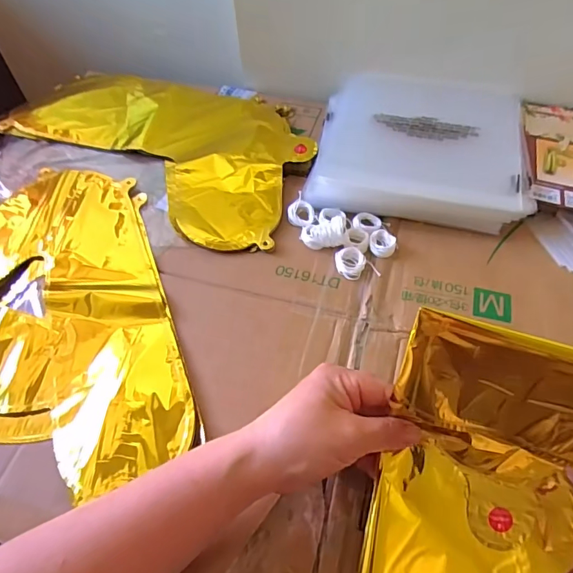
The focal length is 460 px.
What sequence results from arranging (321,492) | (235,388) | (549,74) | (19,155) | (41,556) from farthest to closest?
(549,74), (19,155), (235,388), (321,492), (41,556)

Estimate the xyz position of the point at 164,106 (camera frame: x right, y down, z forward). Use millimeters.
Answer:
(-162, -239, 620)

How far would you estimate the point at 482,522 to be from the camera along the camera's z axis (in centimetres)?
30.2

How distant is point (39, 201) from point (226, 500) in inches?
16.69

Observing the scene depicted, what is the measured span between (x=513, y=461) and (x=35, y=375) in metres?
0.385

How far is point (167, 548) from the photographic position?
25.4 centimetres

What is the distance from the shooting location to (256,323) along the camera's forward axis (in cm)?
42.1

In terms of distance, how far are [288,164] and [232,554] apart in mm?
395

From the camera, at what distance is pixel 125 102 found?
2.056 feet

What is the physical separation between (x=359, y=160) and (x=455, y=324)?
12.95 inches

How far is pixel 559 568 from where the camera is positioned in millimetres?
293

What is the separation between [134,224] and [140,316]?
0.409 ft

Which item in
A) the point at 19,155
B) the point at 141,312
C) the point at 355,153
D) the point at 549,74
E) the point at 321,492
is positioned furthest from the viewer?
the point at 549,74

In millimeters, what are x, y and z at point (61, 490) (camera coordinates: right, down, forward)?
(-167, 151, 336)

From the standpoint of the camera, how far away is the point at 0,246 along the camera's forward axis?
500mm

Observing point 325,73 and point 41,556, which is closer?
point 41,556

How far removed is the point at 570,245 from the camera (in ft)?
1.505

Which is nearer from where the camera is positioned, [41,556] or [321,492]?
[41,556]

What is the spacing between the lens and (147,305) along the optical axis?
43.6 cm

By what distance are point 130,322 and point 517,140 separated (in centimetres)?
46.0

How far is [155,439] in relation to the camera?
0.353 m

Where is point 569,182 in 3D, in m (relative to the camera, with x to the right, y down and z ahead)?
(0.299, -0.109, 0.490)

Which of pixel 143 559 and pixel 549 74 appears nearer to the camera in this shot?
pixel 143 559
